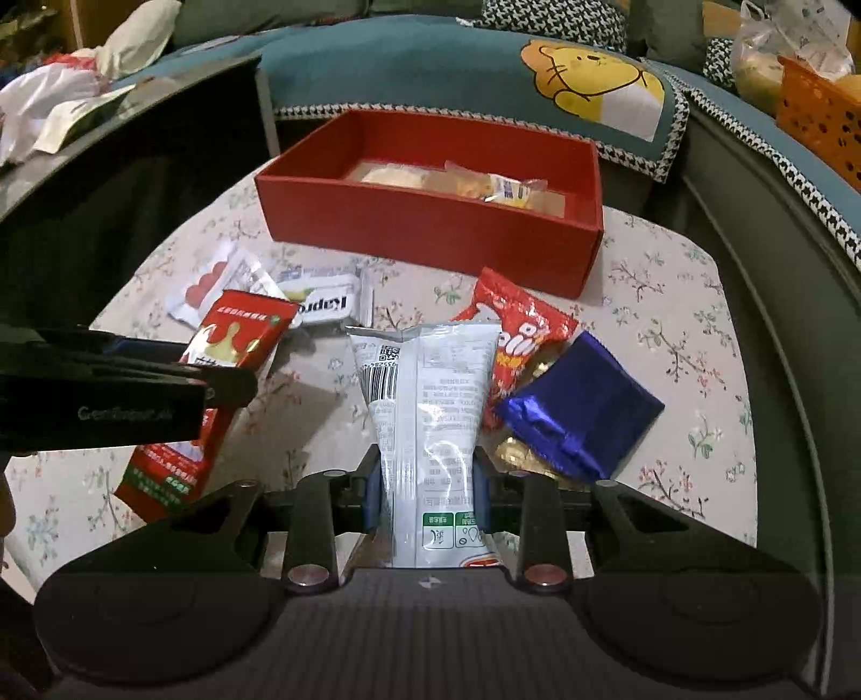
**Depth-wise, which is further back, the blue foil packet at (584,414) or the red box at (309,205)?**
The red box

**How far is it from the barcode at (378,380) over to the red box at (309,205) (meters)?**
0.224 metres

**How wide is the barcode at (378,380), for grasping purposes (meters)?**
0.014 metres

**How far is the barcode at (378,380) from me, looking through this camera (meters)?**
0.146 metres

